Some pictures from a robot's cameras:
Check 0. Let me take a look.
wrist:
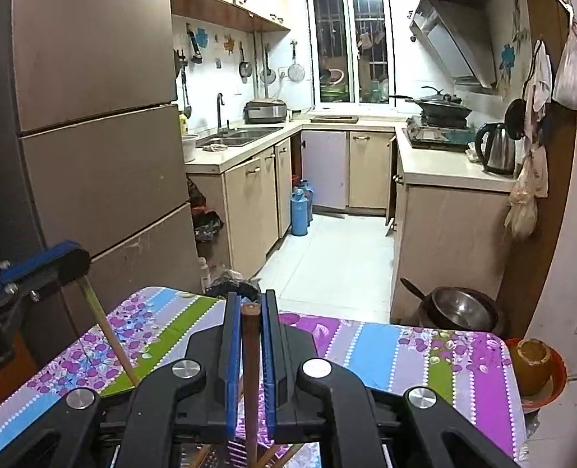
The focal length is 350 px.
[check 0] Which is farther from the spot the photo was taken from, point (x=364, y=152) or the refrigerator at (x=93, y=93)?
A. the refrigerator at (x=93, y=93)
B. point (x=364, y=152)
B
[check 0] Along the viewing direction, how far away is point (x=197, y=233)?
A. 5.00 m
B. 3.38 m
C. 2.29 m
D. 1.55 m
D
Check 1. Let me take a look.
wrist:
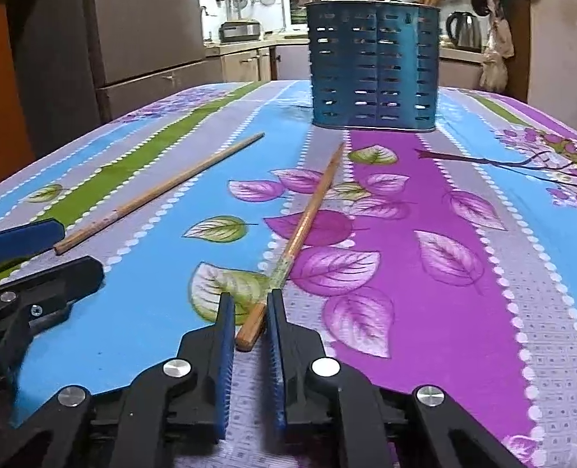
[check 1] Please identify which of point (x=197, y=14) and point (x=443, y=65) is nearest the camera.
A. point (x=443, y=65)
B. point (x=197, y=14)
B
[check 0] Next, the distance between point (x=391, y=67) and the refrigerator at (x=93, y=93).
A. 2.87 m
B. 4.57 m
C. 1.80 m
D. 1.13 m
A
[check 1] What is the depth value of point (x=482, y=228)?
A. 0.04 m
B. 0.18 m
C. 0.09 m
B
